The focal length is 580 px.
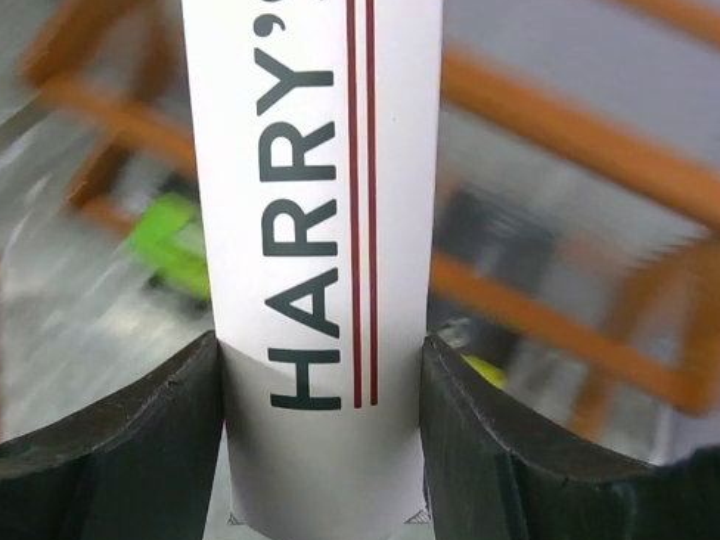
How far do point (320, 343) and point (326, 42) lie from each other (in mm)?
60

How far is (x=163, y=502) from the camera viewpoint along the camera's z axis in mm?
91

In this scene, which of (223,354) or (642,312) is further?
(642,312)

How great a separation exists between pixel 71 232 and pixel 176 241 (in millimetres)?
140

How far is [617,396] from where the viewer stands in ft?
1.74

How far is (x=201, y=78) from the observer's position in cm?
11.4

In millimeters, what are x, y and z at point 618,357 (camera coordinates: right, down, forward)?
(165, 56, 373)

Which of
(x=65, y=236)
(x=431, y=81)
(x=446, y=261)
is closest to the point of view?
(x=431, y=81)

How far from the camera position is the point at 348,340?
0.12m

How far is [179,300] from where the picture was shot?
0.51 metres

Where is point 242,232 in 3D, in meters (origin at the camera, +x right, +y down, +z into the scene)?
(-0.024, -0.008, 0.120)

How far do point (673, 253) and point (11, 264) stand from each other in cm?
54.9

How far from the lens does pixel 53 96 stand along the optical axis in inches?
14.87

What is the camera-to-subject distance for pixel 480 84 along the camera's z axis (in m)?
0.25

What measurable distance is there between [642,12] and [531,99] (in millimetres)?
82

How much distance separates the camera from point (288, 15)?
10.5cm

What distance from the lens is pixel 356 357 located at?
12.5 centimetres

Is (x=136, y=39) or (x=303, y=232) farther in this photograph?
(x=136, y=39)

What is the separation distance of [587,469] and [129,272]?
1.646 ft

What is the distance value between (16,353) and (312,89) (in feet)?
1.58

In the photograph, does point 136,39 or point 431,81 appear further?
point 136,39

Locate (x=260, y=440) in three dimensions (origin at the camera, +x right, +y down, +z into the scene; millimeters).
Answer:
(-23, 40, 134)

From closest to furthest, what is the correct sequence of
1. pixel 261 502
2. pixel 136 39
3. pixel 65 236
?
pixel 261 502 < pixel 136 39 < pixel 65 236
